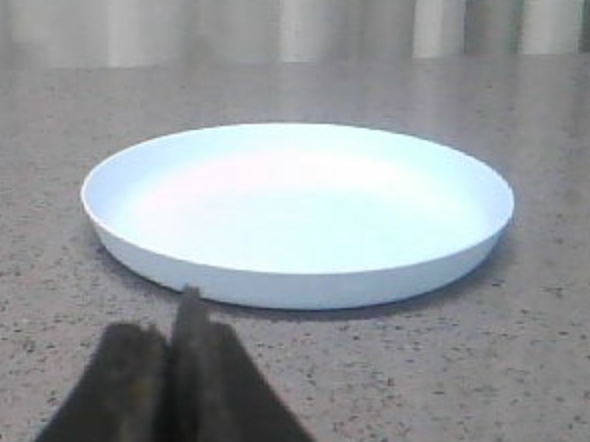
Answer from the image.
[INFO] greater camera distance (the plate @ (297, 213), pixel (3, 13)): Pixel (3, 13).
[INFO] camera depth of pixel (417, 321): 36cm.
[INFO] pixel (29, 29) camera distance: 73cm.
[INFO] distance camera to pixel (3, 27): 73cm.
[INFO] camera depth of pixel (579, 163): 53cm.
[INFO] depth reading for pixel (179, 141): 49cm.
